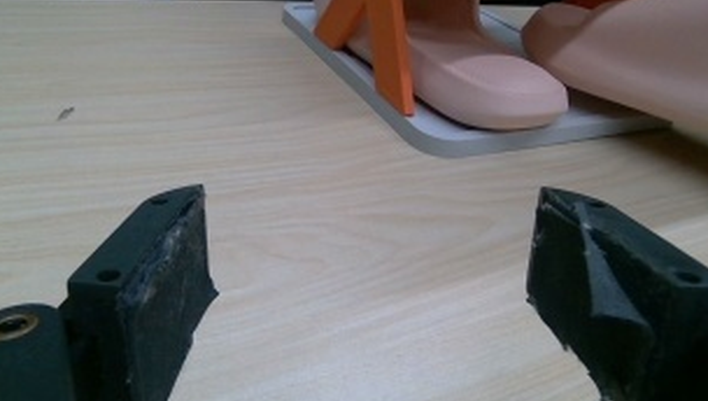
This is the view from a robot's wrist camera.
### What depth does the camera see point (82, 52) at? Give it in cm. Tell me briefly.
Roughly 34.3 centimetres.

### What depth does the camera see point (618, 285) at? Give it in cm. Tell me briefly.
Roughly 8.2 centimetres.

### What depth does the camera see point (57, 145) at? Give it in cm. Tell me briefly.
Roughly 25.0 centimetres.

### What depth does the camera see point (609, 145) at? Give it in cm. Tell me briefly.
Roughly 35.5 centimetres.

